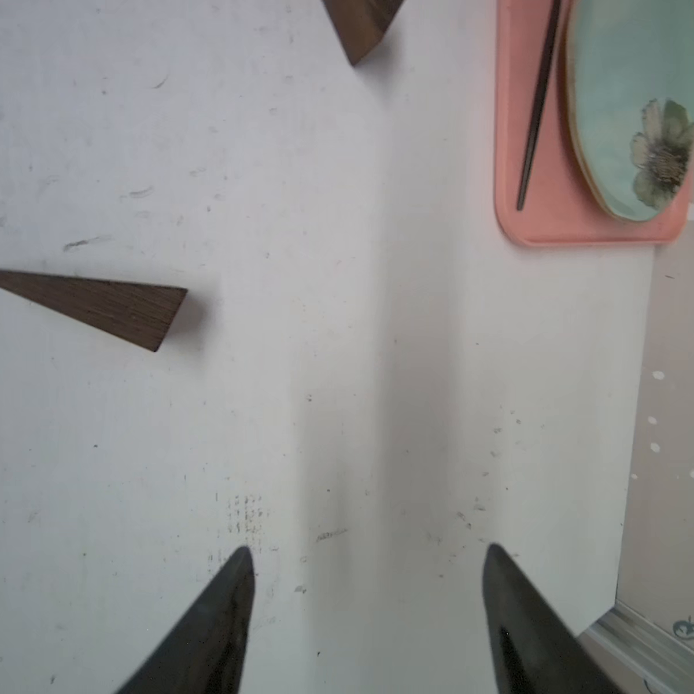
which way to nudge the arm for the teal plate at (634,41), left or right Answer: right
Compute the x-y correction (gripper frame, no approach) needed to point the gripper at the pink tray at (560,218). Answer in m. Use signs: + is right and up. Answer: 0.144, 0.034
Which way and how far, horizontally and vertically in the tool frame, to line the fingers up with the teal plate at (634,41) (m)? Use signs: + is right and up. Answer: 0.205, 0.149
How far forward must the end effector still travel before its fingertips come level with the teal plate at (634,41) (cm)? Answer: 31.4
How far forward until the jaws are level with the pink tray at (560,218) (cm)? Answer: 24.9
